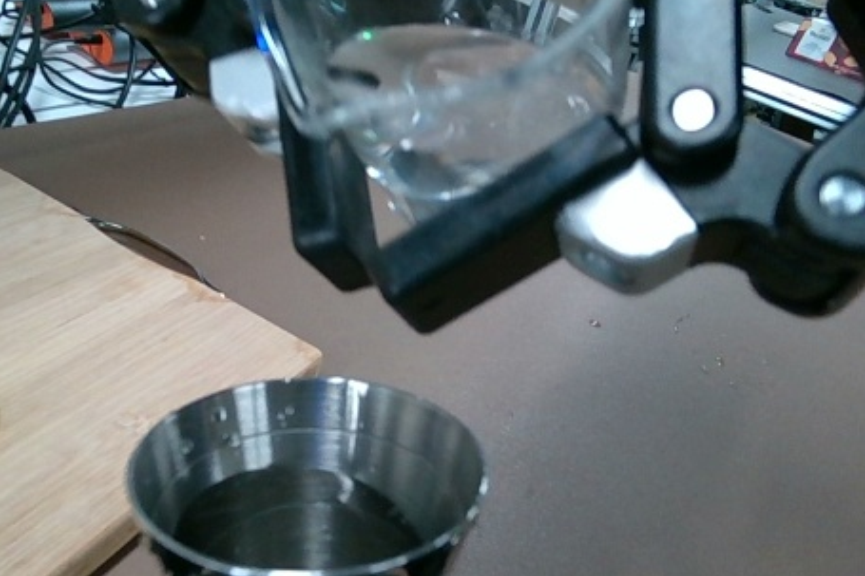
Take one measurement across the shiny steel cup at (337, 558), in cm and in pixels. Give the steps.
Physical span ~ 3.4 cm
Edge pixels: (160, 558), (449, 558)
Span in pixels = 449 - 160 = 289 px
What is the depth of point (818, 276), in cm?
10.4
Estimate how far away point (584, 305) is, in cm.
49.0
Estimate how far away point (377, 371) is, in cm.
37.3
